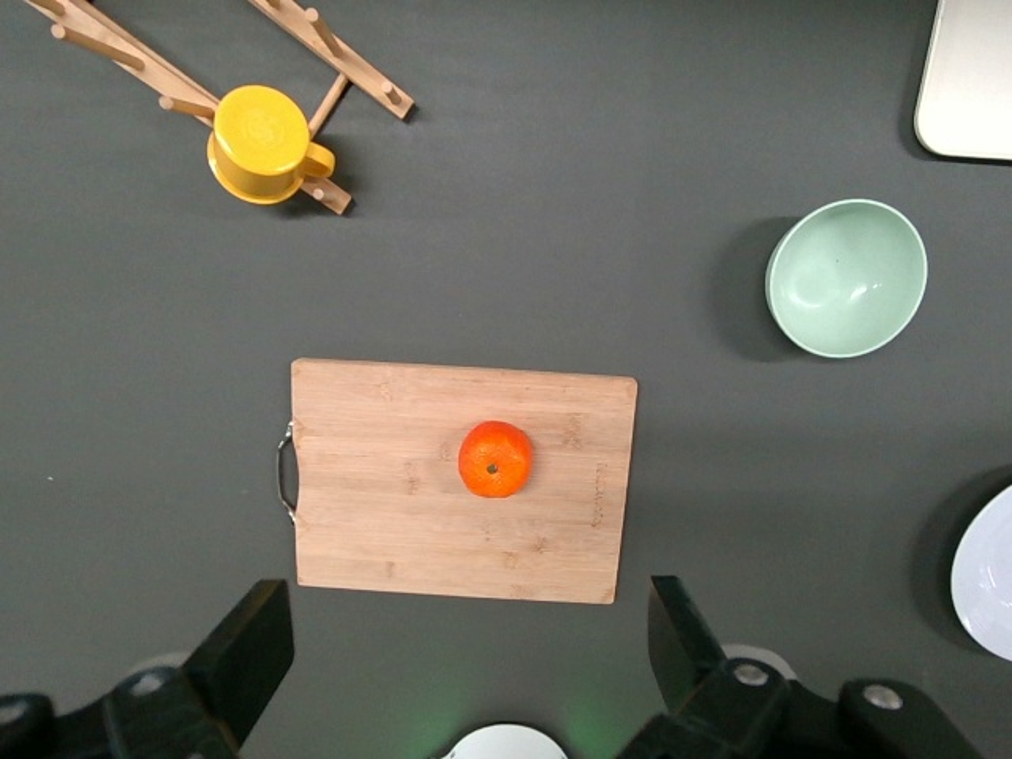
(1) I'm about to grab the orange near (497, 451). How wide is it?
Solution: 6.6 cm or so.
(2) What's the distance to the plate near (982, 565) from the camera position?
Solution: 62.6 cm or so.
